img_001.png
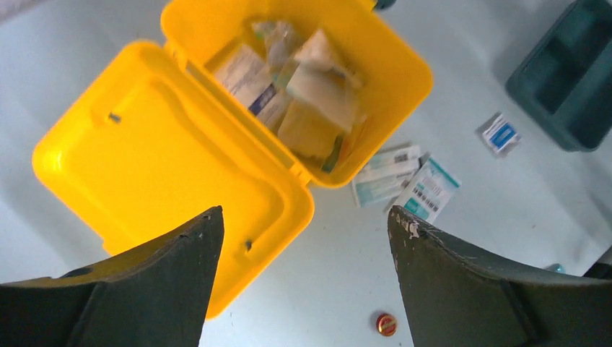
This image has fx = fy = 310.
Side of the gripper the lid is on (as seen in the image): left
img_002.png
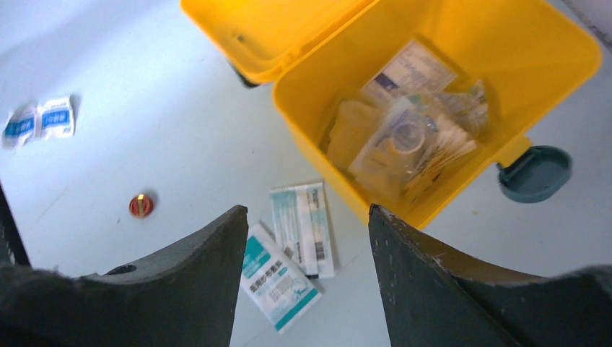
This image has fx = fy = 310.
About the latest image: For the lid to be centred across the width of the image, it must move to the left.
